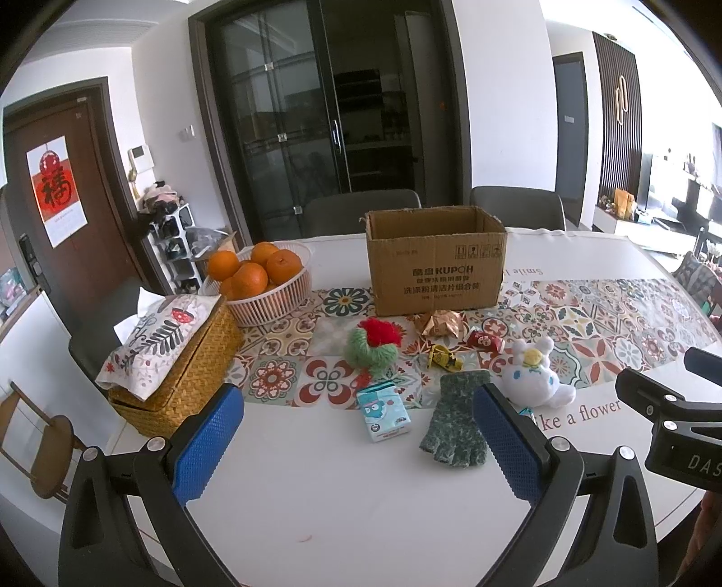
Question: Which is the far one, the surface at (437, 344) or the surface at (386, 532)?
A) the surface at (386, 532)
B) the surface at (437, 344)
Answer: B

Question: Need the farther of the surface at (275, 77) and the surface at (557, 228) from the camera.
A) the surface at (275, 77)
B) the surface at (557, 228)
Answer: A

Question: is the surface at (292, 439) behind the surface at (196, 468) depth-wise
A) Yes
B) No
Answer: A

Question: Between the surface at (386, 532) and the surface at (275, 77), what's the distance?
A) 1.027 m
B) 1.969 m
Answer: B

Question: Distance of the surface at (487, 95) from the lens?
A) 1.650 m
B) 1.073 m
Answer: B

